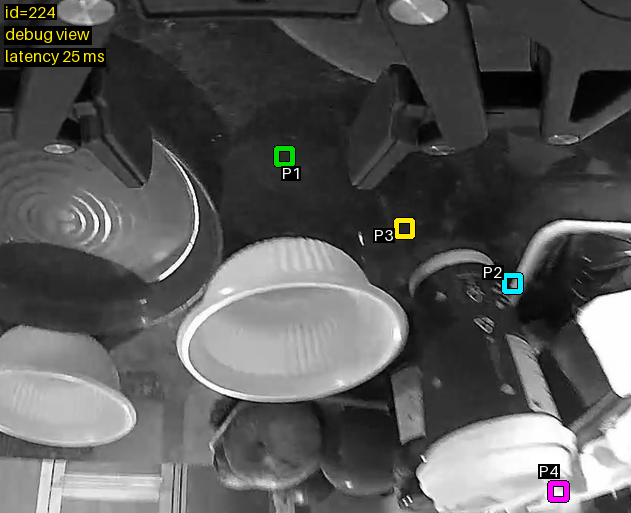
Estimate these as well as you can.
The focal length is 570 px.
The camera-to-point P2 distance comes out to 34.2 cm.
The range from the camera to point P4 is 36.3 cm.
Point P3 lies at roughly 32.6 cm from the camera.
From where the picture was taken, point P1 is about 27.8 cm away.
